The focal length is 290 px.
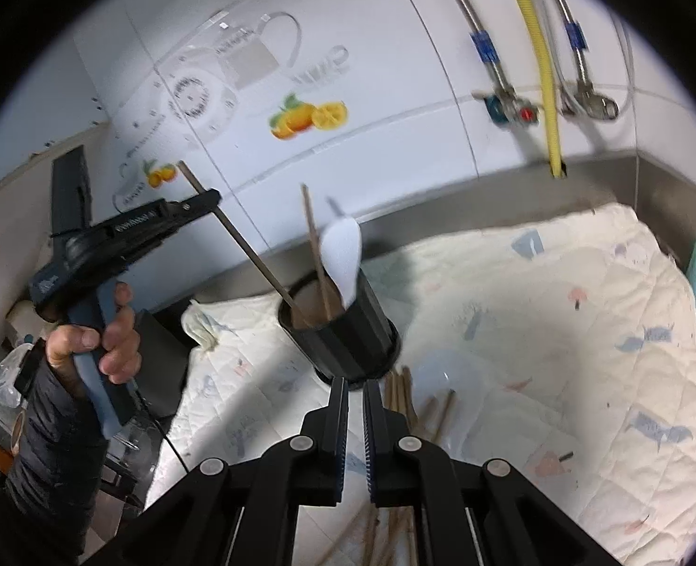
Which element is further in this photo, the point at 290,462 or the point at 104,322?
the point at 104,322

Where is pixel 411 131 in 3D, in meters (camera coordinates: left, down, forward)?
(-0.079, -0.194, 0.324)

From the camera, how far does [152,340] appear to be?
434 mm

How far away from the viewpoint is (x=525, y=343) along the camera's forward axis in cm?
26.1

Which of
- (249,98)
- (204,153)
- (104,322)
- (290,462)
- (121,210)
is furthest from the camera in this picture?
(121,210)

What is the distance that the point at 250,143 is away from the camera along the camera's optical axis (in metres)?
0.34

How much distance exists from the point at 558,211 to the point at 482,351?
0.26 meters

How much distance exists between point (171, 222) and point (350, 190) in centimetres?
24.8

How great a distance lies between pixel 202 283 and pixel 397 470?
51.3 centimetres

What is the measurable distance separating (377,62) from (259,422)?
47.6 cm

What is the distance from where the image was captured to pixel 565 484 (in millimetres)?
139

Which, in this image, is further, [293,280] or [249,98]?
[293,280]

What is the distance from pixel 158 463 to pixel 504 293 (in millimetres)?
597

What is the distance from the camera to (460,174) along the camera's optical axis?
352mm

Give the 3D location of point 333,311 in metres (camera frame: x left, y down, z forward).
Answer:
(0.017, 0.034, 0.338)

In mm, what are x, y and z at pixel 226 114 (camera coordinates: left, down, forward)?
(161, -229, 314)

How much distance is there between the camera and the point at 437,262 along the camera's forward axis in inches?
15.12

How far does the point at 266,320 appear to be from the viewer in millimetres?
487

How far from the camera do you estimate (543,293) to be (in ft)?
0.96

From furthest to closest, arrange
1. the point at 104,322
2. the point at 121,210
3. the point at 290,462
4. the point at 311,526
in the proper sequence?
1. the point at 121,210
2. the point at 311,526
3. the point at 104,322
4. the point at 290,462

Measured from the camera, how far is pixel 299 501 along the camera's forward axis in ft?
0.21

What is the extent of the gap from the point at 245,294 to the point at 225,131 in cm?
27.1

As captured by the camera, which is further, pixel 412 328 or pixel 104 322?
pixel 412 328
